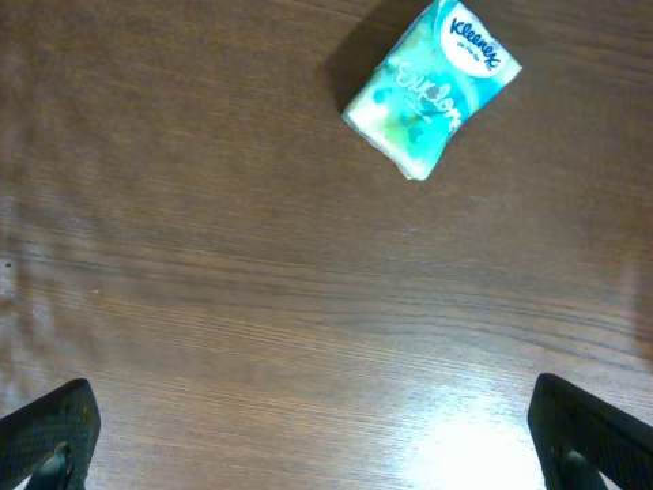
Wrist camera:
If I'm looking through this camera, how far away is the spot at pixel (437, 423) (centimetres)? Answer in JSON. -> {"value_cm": 28.9}
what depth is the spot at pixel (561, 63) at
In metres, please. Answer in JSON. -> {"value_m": 0.241}
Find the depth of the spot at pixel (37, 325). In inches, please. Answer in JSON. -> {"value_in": 10.3}
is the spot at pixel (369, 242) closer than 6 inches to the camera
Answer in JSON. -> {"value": false}
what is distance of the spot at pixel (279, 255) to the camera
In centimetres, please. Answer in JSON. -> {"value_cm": 25.8}
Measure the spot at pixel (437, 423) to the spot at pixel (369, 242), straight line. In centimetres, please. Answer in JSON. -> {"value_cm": 13.1}
